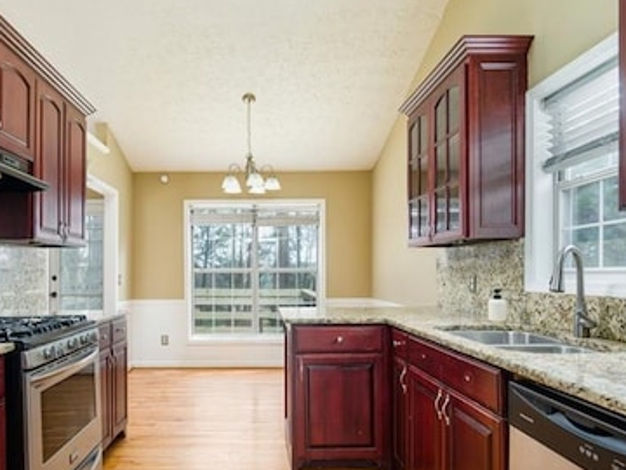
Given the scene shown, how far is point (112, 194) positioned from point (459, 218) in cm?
359

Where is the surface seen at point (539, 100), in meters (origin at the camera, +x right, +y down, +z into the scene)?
(1.11, -0.66, 2.55)

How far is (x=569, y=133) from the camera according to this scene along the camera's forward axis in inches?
94.0

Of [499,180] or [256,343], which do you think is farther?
[256,343]

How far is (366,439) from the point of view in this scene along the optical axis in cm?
266

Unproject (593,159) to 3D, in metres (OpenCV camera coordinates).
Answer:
(1.21, -0.32, 2.25)

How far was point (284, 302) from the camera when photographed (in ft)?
19.2

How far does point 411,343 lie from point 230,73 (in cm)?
279

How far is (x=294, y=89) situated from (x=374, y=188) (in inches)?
70.7

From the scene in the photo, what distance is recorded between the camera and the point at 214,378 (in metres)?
4.85

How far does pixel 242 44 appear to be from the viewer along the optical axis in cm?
372

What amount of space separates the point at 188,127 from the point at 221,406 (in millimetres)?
2755

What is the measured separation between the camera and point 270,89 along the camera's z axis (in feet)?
13.9

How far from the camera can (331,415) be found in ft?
8.70

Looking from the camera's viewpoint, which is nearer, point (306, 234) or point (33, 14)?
point (33, 14)

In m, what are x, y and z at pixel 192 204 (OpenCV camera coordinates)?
(-1.51, -0.36, 5.56)

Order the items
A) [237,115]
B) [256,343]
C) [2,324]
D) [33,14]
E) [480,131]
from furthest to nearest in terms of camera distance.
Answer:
[256,343] → [237,115] → [33,14] → [480,131] → [2,324]

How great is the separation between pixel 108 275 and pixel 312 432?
308cm

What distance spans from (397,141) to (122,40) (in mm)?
2672

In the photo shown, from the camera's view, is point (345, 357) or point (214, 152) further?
point (214, 152)

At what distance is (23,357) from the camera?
161 cm

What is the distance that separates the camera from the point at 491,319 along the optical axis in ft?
8.69

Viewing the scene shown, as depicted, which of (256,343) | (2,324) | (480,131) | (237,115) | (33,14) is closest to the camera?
(2,324)
